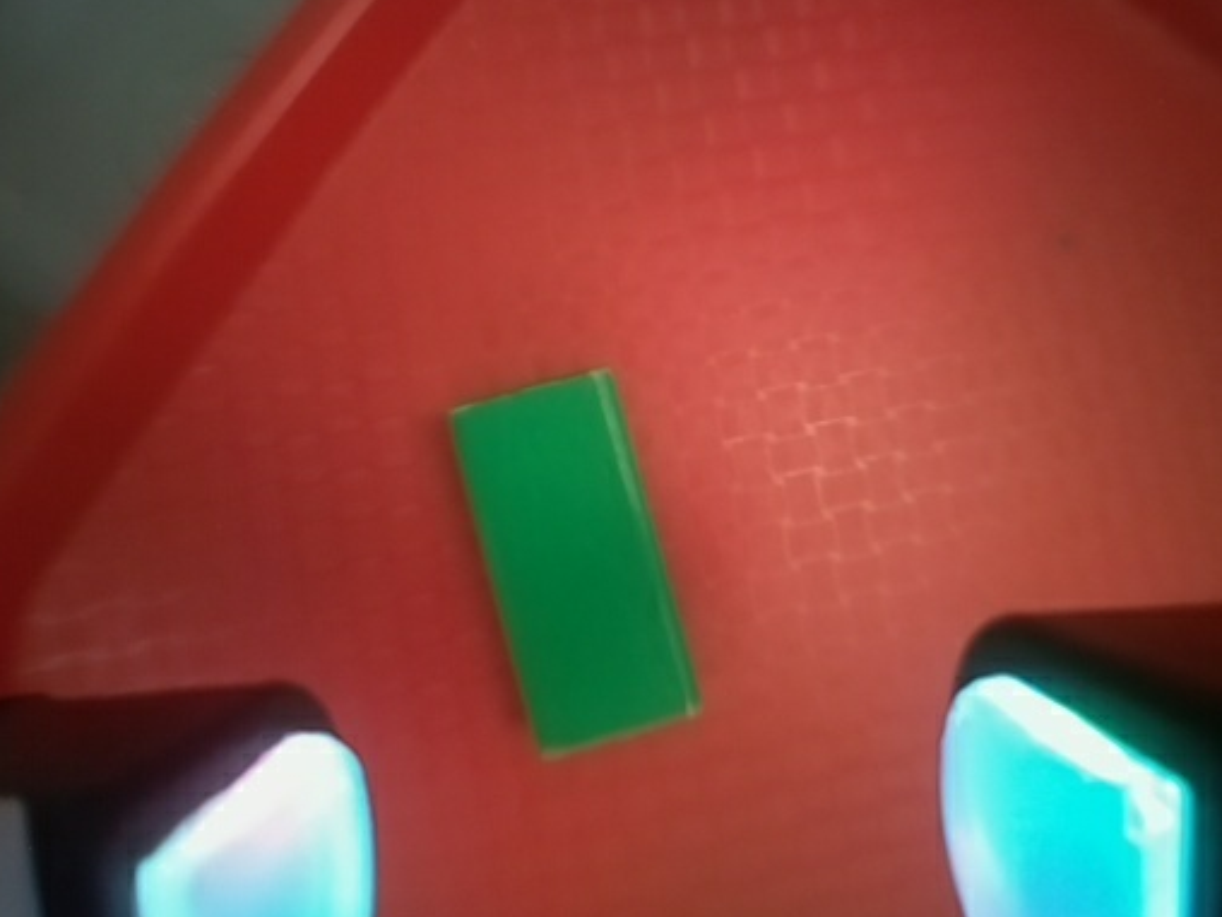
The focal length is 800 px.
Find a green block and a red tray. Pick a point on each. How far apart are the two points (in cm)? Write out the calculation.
Green block: at (547, 456), depth ~ 13.9 cm
Red tray: at (1011, 273), depth ~ 16.0 cm
Offset across the image ~ 9.8 cm
Depth offset = 16.0 - 13.9 = 2.1 cm
Total distance = sqrt(offset across the image**2 + depth offset**2) = sqrt(9.8**2 + 2.1**2) = 10.0 cm
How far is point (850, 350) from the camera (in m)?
0.156
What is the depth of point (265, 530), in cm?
14.4
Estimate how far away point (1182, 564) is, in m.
0.162
